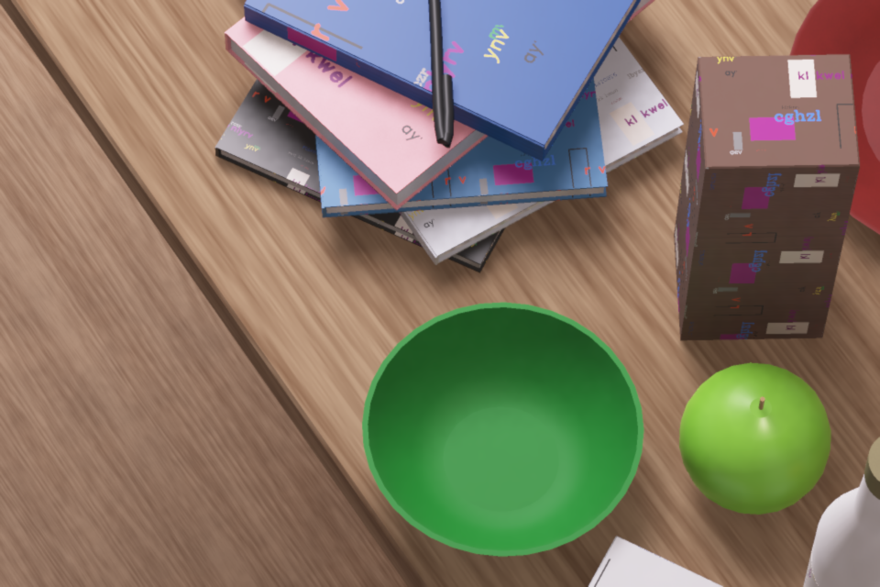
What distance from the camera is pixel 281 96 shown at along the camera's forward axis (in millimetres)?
2072

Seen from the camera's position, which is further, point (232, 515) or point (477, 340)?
point (232, 515)

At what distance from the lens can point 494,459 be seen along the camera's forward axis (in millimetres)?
2003

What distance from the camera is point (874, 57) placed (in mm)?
2120

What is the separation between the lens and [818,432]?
1.951 metres

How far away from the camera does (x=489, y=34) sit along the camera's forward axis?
80.78 inches

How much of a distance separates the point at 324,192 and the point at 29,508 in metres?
1.037

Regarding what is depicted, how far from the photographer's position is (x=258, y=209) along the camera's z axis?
81.74 inches

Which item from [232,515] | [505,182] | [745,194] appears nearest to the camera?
[745,194]

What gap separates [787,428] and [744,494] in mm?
41

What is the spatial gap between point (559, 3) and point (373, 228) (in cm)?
15.9

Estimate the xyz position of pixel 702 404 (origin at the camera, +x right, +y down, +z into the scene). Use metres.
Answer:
(0.135, 0.057, 1.956)

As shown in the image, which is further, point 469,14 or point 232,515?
point 232,515

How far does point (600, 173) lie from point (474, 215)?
0.072 meters

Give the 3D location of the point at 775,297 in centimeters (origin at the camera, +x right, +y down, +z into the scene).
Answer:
(17.7, 0.2, 199.9)

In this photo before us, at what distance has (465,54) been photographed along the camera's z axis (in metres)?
2.046

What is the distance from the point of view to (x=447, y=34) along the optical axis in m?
2.052
